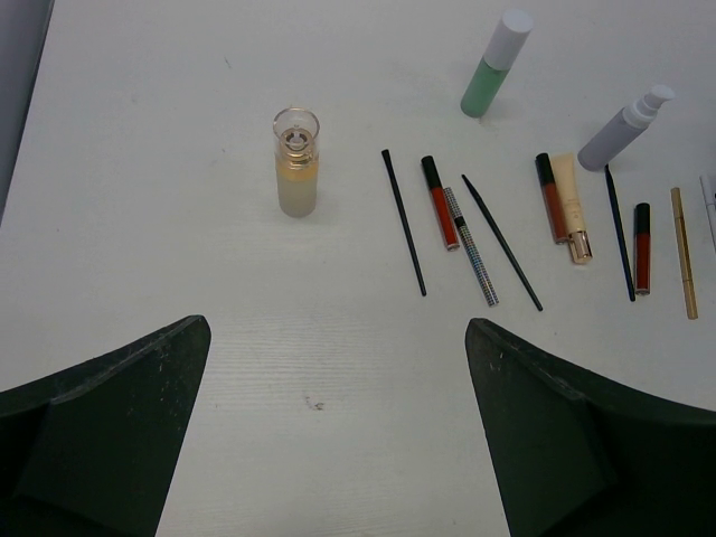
Any idea how wide the frosted beige bottle at (297, 128) is? Use inches. Format: JSON
Answer:
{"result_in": 1.3}
Please tell me whether the frosted beige bottle at (297, 128) or the beige tube at (563, 162) is farther from the camera. Format: JSON
Answer:
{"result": "beige tube"}
Next, the distance between the green white-capped bottle at (516, 25) and the frosted beige bottle at (297, 128). Use inches. Format: JSON
Answer:
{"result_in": 8.9}
